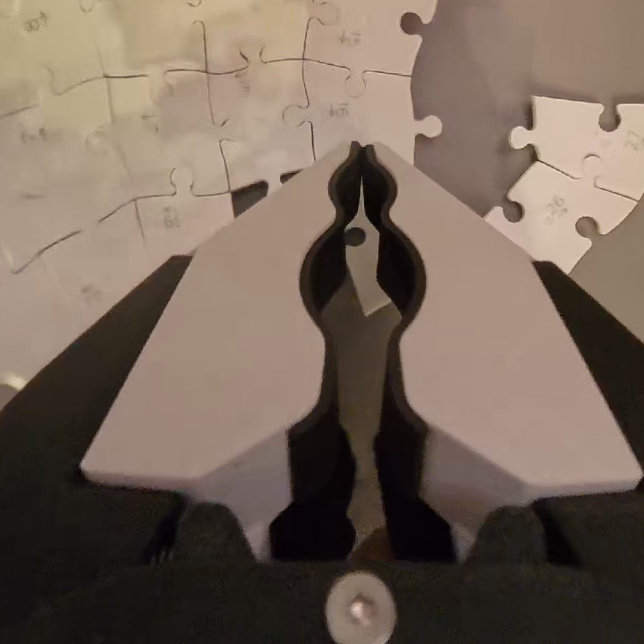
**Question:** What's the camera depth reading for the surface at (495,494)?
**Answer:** 69 millimeters

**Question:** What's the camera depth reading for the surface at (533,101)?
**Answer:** 137 millimeters

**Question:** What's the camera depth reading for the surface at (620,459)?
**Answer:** 68 millimeters

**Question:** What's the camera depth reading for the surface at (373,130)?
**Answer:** 145 millimeters

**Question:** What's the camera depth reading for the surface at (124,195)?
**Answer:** 135 millimeters

